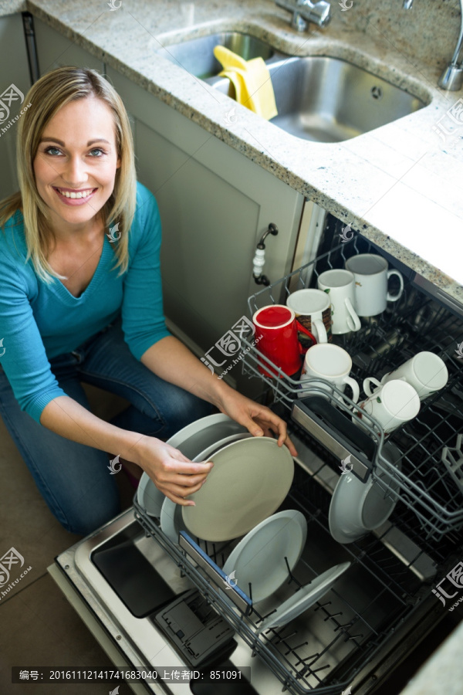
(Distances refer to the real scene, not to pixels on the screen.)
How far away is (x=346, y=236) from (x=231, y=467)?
1.71 feet

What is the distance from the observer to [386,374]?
1010 millimetres

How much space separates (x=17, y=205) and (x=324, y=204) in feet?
1.83

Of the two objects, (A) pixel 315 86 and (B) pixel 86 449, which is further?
(A) pixel 315 86

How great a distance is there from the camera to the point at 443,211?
3.33 feet

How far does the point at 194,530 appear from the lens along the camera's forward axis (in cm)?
104

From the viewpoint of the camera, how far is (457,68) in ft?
4.33

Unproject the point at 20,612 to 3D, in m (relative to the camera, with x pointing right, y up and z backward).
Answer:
(-0.46, -0.57, -1.28)

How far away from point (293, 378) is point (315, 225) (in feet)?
1.02

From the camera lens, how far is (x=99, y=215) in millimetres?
1203

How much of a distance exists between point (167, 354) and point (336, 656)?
26.3 inches

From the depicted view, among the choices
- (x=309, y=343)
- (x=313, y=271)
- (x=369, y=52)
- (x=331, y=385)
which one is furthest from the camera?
(x=369, y=52)

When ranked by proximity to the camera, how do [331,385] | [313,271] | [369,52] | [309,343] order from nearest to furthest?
1. [331,385]
2. [309,343]
3. [313,271]
4. [369,52]

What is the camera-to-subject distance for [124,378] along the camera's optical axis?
136cm

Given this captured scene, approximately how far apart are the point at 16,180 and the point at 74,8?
0.55m

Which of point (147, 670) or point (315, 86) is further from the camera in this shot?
point (315, 86)

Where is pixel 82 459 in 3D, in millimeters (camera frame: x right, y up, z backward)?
(-318, -239, -1261)

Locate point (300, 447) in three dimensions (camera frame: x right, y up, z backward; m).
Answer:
(0.14, -0.20, -1.20)

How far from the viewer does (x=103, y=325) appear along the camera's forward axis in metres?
1.40

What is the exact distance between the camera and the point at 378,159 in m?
1.11

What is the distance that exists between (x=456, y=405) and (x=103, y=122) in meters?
0.78

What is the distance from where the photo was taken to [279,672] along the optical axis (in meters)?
0.86
